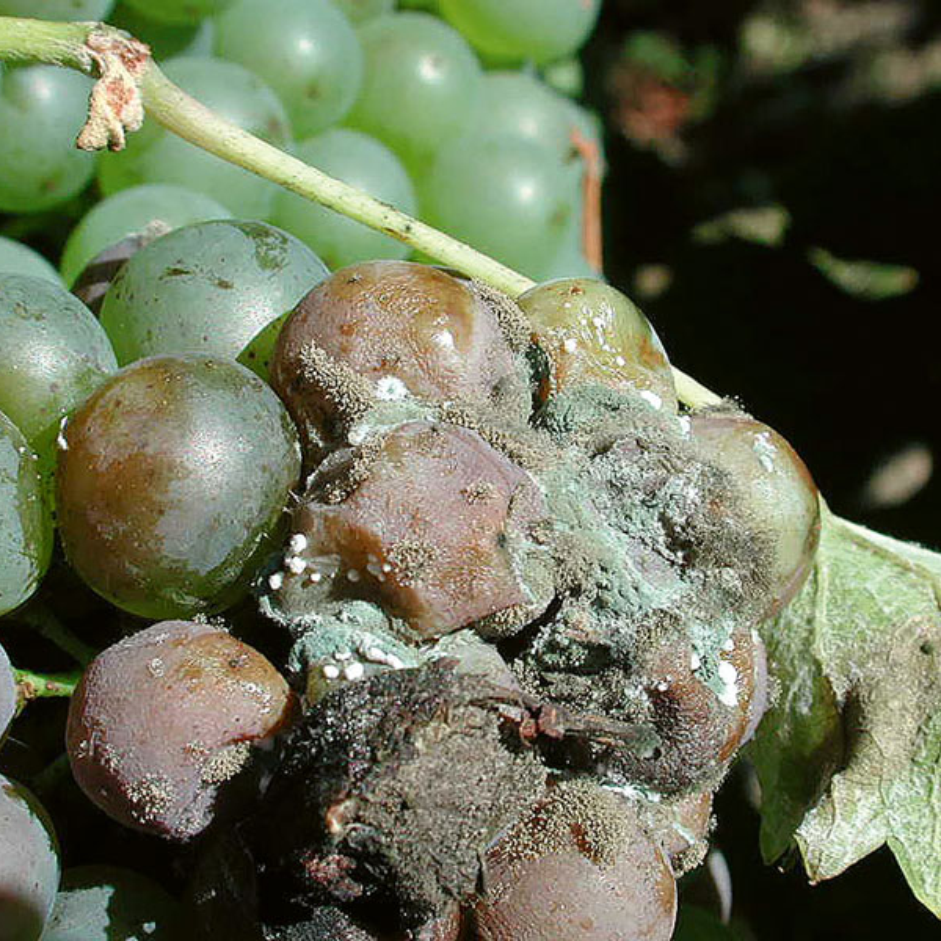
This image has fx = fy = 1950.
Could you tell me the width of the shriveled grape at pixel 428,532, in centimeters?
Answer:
1.4 centimeters
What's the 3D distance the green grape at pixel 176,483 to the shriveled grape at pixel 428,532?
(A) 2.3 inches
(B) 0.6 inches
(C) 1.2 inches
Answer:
B
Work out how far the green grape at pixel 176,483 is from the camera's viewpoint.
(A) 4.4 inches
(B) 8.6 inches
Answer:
A
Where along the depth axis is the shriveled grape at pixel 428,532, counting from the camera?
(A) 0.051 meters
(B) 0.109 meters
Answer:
B
